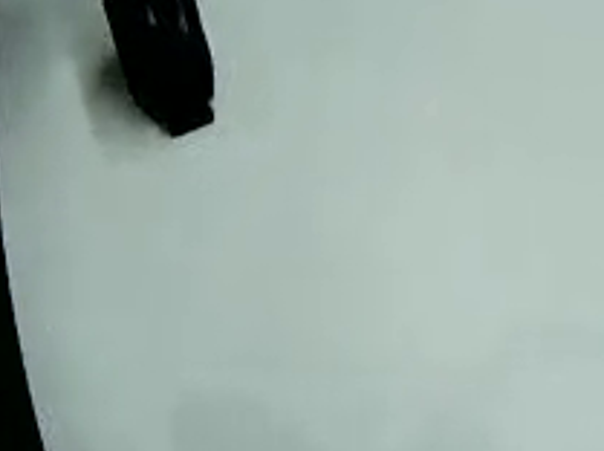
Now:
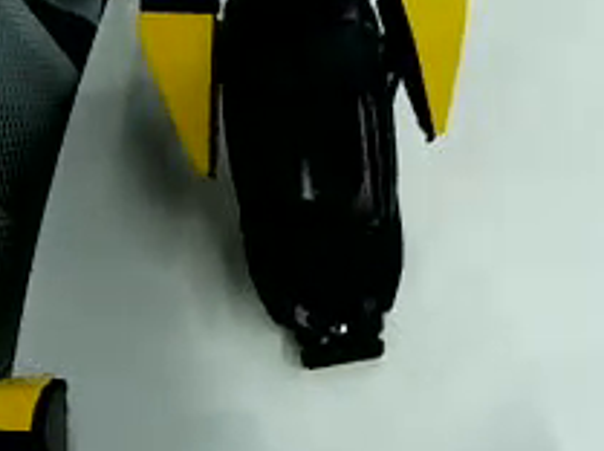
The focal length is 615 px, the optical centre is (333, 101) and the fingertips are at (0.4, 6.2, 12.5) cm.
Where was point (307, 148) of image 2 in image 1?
out of view
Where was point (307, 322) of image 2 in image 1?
[169, 114]
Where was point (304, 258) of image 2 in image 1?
[158, 71]
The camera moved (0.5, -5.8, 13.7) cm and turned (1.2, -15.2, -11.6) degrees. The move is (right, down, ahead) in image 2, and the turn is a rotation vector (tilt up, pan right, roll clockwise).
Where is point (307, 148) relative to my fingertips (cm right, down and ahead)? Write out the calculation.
In image 1: out of view, so can't triangulate
Estimated depth ~ 14.8 cm
Right of the camera = (x - centre x) * depth / focal length = (307 - 333) * 14.8 / 615 = -0.6 cm
Down from the camera = (y - centre y) * depth / focal length = (148 - 101) * 14.8 / 615 = 1.1 cm
From the fingertips = (right, down, depth) - fingertips = (-0.6, 1.1, 14.8) - (0.4, 6.2, 12.5) = (-1.0, -5.1, 2.3) cm
Between the fingers? no
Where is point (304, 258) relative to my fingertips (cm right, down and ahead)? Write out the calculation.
In image 1: (158, 71)
Lens distortion: small
Without the rotation = (158, 71) rotated by (-1.2, 15.2, 11.6) degrees = (333, 68)
Shift in y = 68 - 258 = -190 px
Pixels from centre = 68 - 101 = -33 px
Depth = (focal length * move down - pixels from centre * move ahead) / shift = (615 * (-5.8) - (-33) * 13.7) / (-190) = (-3567 - (-452.1)) / (-190) = -3114.9 / (-190) = 16.4 cm
Right of the camera = (x - centre x) * depth / focal length = (304 - 333) * 16.4 / 615 = -0.8 cm
Down from the camera = (y - centre y) * depth / focal length = (258 - 101) * 16.4 / 615 = 4.2 cm
From the fingertips = (right, down, depth) - fingertips = (-0.8, 4.2, 16.4) - (0.4, 6.2, 12.5) = (-1.2, -2.0, 3.9) cm
Between the fingers? no
